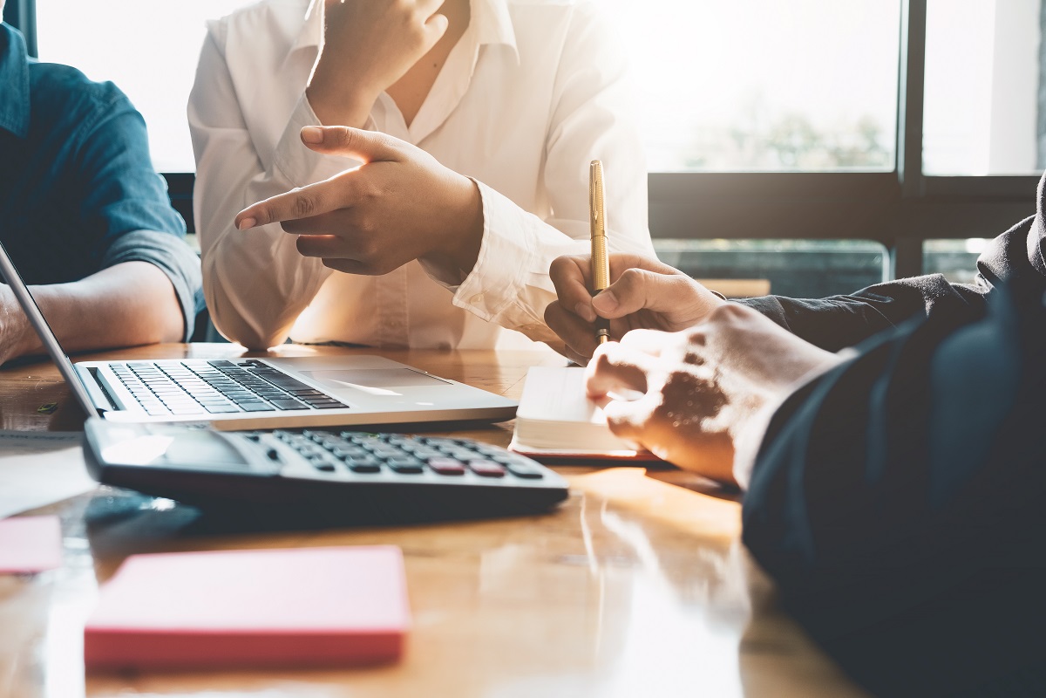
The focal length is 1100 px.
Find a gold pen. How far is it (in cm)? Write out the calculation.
Location: (600, 244)
Edges: (595, 160), (603, 342)
Apparent size = √((603 − 595)² + (342 − 160)²) = 182 px
Physical size ≈ 13.2 cm
Depth = focal length × physical size ÷ apparent size = 1100 × 13.2 ÷ 182 = 79.8 cm
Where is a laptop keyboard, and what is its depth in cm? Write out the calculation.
Location: (216, 387)
Edges: (120, 381), (346, 406)
Apparent size = √((346 − 120)² + (406 − 381)²) = 227 px
Physical size ≈ 14.4 cm
Depth = focal length × physical size ÷ apparent size = 1100 × 14.4 ÷ 227 = 69.8 cm
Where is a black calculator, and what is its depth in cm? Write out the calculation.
Location: (322, 472)
Edges: (84, 451), (565, 489)
Apparent size = √((565 − 84)² + (489 − 451)²) = 482 px
Physical size ≈ 20.9 cm
Depth = focal length × physical size ÷ apparent size = 1100 × 20.9 ÷ 482 = 47.7 cm
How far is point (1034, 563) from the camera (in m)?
0.366
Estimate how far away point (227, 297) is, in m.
1.085
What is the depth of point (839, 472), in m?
0.386
